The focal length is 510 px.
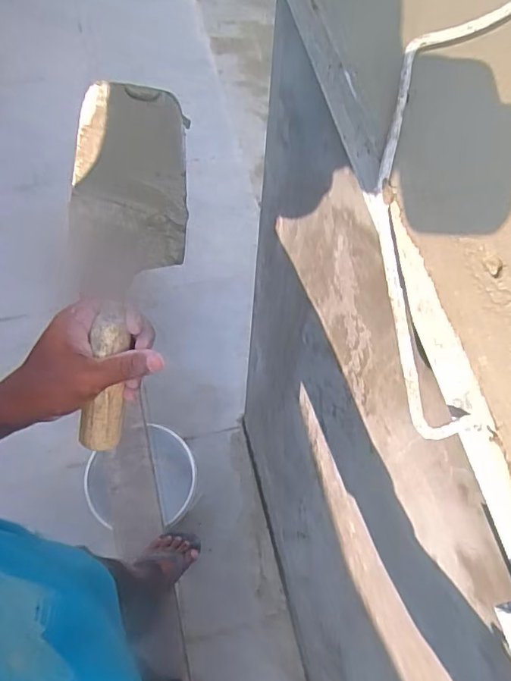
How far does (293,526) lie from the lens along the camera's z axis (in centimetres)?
102.0

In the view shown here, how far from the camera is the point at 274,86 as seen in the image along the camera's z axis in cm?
43.5

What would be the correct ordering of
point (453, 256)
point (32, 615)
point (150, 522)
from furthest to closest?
point (150, 522)
point (32, 615)
point (453, 256)

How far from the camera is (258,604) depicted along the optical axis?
144.2 cm

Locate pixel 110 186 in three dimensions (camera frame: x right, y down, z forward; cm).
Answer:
(-11.0, -11.6, 38.2)

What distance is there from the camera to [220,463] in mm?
1611

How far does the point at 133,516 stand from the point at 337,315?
0.988m

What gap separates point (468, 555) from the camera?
279 millimetres

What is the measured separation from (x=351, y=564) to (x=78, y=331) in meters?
0.404

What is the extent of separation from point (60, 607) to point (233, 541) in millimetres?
1265

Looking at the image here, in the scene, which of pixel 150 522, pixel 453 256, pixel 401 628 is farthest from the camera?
pixel 150 522

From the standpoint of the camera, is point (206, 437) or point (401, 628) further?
point (206, 437)

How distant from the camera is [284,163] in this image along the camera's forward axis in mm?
485

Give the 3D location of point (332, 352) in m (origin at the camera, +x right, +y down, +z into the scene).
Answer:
(0.070, 0.011, 0.459)

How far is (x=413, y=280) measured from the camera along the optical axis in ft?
0.757

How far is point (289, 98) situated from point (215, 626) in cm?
142.5

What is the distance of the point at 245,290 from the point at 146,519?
869 millimetres

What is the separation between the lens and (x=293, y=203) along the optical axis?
20.01 inches

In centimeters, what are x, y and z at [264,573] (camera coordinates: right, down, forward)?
(2.6, 68.3, 148.1)

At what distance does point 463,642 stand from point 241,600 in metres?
1.277

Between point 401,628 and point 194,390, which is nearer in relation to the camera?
point 401,628

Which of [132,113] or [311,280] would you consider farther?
[311,280]

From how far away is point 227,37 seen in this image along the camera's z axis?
2.236 meters
